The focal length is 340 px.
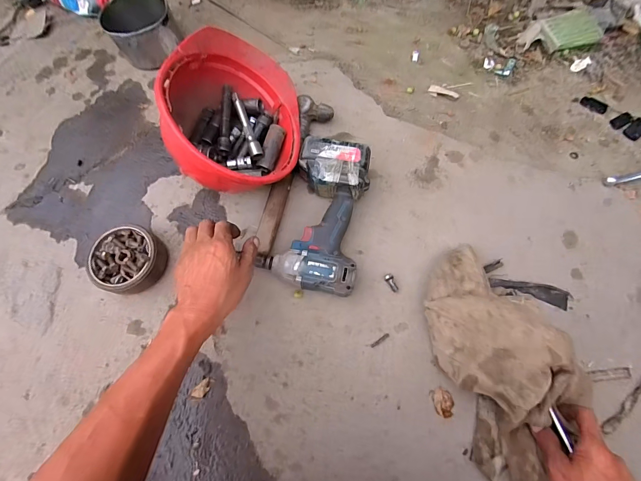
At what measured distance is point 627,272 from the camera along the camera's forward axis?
1.755 feet

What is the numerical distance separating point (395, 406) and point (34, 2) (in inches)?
46.92

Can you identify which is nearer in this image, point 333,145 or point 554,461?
point 554,461

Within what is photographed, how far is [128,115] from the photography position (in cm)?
67.3

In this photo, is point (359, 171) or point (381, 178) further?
point (381, 178)

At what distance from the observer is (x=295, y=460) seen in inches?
18.16

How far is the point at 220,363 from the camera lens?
0.505 m

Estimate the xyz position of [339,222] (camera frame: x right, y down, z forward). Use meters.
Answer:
(0.030, -0.028, 0.531)

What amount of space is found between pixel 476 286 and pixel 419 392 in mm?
174

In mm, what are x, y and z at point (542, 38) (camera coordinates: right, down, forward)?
(460, -418, 696)

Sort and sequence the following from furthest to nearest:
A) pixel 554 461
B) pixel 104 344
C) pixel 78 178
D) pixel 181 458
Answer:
pixel 78 178
pixel 104 344
pixel 181 458
pixel 554 461

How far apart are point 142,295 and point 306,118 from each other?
16.46 inches

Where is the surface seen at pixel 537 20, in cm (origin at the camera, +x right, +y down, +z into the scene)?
(45.7, -46.4, 71.0)

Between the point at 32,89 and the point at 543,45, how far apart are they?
3.534 feet

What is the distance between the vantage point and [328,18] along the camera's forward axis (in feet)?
2.485

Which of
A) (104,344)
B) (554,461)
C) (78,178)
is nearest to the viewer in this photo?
(554,461)

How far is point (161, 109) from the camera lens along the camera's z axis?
42.8 centimetres

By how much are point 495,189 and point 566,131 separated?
0.203 m

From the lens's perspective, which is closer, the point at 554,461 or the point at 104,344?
the point at 554,461

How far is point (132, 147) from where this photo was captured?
64.9 centimetres

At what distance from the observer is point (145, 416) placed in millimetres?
315

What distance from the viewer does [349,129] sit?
643 millimetres

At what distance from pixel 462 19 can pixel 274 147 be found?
538 millimetres
